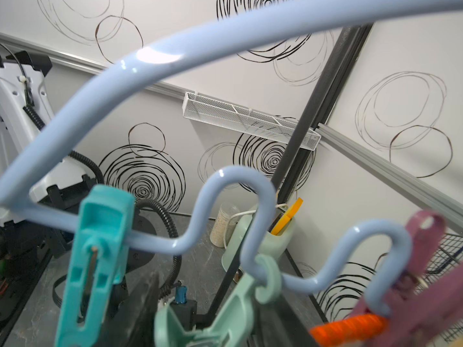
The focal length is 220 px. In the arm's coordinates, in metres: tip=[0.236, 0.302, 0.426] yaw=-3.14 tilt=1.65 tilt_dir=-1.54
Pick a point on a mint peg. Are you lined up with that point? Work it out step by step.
Mint peg: at (231, 308)
Where the gripper would land, going straight down: (207, 276)
Offset right in the picture ≈ 0.013 m
Offset up in the picture ≈ -0.007 m
Picture right, in the arm's axes = (cos(yaw), sin(yaw)) = (cos(-3.14), sin(-3.14)) = (-1.000, -0.002)
Picture up, in the arm's axes = (-sin(yaw), cos(yaw)) = (0.002, -1.000)
Move = offset right × picture right + offset up × picture up = 0.013 × (-1.000, -0.002) + (-0.007) × (0.002, -1.000) = (-0.013, 0.007) m
Goal = tip + move = (0.236, 0.302) + (-0.013, 0.007) = (0.223, 0.309) m
Distance to move = √((-0.013)² + 0.007²) = 0.015 m
Lined up (within 0.02 m)? 0.015 < 0.02, so yes
